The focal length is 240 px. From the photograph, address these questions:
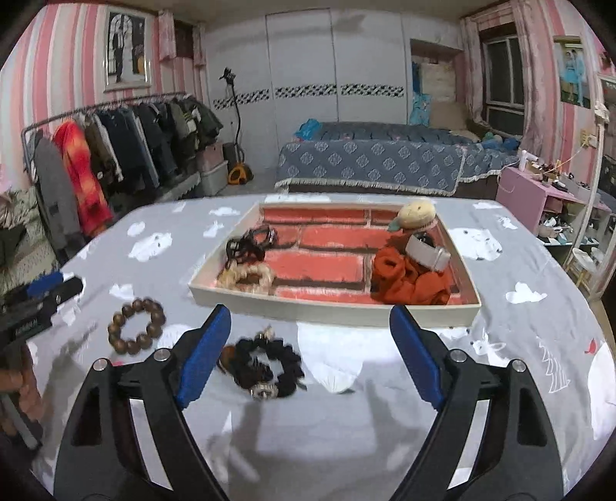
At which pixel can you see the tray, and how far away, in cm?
[331, 305], 22.0 cm

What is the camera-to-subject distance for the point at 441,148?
131.9 cm

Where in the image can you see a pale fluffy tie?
(246, 275)

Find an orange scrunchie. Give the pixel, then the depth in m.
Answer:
[408,277], 0.254 m

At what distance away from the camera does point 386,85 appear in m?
2.657

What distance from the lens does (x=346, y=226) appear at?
0.404 meters

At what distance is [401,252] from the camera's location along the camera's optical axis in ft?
1.076

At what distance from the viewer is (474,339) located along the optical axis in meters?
0.187

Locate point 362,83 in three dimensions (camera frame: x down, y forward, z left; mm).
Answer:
(-2247, 2701, -764)

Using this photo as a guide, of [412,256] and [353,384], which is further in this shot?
[412,256]

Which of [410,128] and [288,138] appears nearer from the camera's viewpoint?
[410,128]

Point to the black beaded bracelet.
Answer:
(266, 366)

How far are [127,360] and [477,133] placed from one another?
3.635m

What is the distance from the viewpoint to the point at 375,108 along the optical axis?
2.876 meters

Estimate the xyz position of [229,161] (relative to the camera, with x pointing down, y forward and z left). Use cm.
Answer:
(-118.7, 309.9, 110.3)

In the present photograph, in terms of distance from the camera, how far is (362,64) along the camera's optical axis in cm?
254.0

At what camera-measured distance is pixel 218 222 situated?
18.43 inches

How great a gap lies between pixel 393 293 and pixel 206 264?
0.233 meters

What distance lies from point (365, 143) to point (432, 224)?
1264 millimetres

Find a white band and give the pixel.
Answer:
(427, 254)

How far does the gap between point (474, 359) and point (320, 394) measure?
15.2 centimetres

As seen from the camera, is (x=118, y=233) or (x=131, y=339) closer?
(x=131, y=339)
